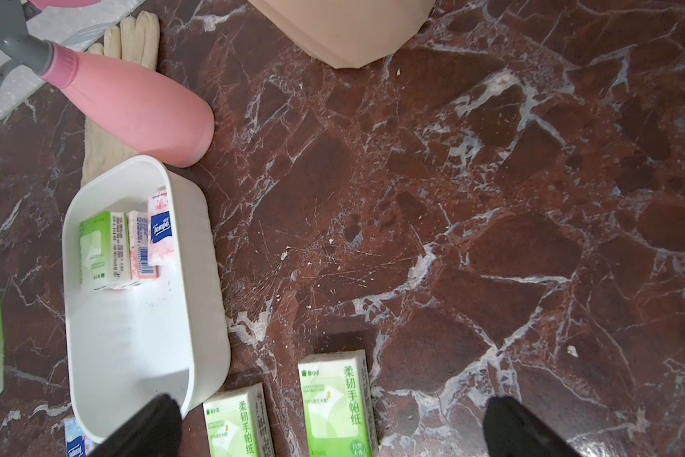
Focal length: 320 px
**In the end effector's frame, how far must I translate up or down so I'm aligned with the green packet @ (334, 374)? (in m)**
In the gripper frame, the vertical correction needed to align with the green packet @ (334, 374) is 0.130 m down.

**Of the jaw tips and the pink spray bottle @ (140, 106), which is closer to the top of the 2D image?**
The pink spray bottle @ (140, 106) is closer to the top edge than the jaw tips.

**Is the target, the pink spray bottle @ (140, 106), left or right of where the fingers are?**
Left!

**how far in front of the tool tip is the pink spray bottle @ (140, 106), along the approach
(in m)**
The pink spray bottle @ (140, 106) is 0.257 m ahead.

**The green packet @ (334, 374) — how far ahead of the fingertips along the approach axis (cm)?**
12.0 cm more.

